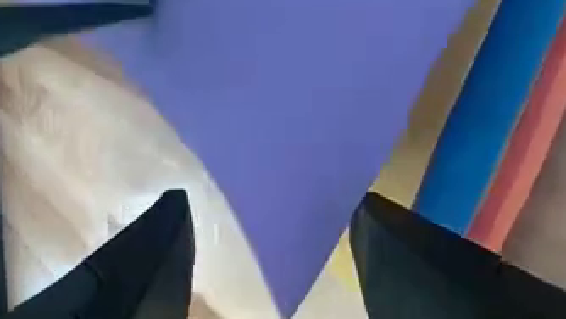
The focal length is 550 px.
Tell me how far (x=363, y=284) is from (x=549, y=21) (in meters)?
0.062

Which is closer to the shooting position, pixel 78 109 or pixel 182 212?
pixel 182 212

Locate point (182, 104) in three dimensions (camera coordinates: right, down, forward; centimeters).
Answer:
(-3.9, -2.1, 21.0)

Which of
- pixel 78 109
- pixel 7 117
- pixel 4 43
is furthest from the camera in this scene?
pixel 7 117

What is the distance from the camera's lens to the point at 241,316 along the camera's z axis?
20.9cm

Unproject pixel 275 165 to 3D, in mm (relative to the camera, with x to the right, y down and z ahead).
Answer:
(-3, 2, 179)

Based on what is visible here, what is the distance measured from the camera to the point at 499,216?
0.124 metres

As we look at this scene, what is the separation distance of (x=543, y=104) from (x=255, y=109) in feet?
0.297

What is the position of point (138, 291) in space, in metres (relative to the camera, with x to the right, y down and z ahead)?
(-0.017, 0.015, 0.064)

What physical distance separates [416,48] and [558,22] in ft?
0.111

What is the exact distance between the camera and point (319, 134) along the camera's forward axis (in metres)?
0.162

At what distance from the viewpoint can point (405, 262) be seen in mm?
84

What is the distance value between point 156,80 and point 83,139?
3.59 inches

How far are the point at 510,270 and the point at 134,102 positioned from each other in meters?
0.195

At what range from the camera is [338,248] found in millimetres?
166

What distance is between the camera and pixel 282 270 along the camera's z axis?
0.612ft

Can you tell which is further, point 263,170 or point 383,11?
point 263,170

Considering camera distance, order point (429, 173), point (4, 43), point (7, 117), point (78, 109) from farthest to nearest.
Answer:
point (7, 117) > point (78, 109) > point (4, 43) > point (429, 173)

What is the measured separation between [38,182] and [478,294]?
34.3cm

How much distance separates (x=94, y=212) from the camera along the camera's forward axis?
295 millimetres

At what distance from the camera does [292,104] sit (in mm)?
167

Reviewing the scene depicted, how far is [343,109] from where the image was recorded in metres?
0.154

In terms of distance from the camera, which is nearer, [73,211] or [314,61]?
[314,61]
